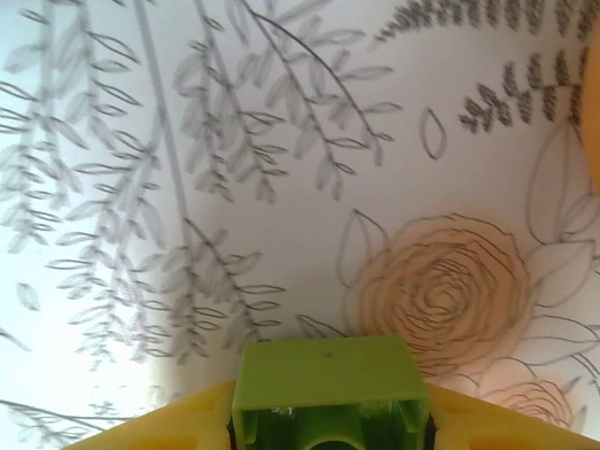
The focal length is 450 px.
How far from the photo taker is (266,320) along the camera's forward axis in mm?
93

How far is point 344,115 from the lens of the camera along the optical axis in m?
0.084

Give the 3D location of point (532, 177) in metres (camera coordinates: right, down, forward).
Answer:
(0.047, -0.010, 0.089)

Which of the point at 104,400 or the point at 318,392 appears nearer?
the point at 318,392

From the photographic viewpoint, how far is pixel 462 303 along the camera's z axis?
9.5cm

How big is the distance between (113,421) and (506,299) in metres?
0.090

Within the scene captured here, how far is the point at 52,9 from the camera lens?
0.077m

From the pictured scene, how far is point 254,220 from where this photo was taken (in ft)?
0.287

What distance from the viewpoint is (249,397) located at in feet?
0.241

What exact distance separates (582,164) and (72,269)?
10.4 centimetres

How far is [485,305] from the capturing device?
95 millimetres

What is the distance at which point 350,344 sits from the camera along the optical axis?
3.41 inches

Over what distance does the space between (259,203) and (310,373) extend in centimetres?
3.3

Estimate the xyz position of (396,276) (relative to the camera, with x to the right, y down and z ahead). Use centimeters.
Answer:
(2.0, 1.1, 9.2)

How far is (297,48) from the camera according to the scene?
0.081 metres

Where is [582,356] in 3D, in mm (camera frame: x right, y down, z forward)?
(66, 31, 100)

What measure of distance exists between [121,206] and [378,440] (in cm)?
6.5

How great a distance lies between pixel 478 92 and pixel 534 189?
0.023 m

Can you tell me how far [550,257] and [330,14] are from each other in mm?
67
